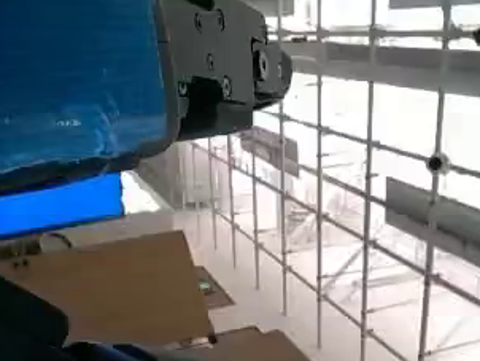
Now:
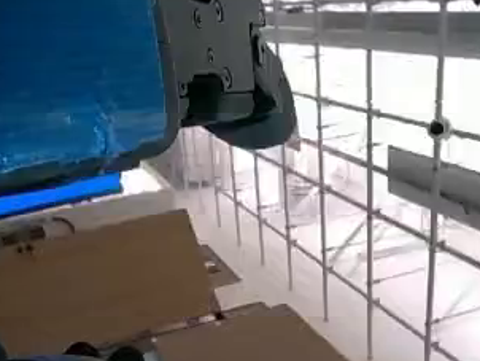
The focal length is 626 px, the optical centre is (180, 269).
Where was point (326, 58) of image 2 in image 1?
[328, 86]
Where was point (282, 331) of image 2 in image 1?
[275, 356]
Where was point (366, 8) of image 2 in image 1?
[369, 42]
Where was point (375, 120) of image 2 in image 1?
[375, 151]
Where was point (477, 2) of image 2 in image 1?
[479, 42]
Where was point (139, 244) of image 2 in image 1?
[135, 263]
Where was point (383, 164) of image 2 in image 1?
[381, 195]
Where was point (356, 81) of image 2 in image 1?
[357, 112]
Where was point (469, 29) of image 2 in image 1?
[470, 67]
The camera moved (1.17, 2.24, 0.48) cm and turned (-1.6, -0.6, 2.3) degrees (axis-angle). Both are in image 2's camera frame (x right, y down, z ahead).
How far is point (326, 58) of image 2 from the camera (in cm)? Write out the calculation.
Match in image 1: (328, 86)
Lens distortion: small
Without the rotation = (328, 86) rotated by (1.6, 0.6, -2.3) degrees = (328, 60)
Parallax in x = 328 - 326 = 2 px, too small to triangulate
Depth ≈ 359.8 cm
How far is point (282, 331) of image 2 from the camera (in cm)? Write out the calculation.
Match in image 1: (275, 356)
Lens distortion: small
Without the rotation = (275, 356) rotated by (1.6, 0.6, -2.3) degrees = (284, 334)
Parallax in y = 334 - 331 = 3 px, too small to triangulate
Depth ≈ 326.5 cm
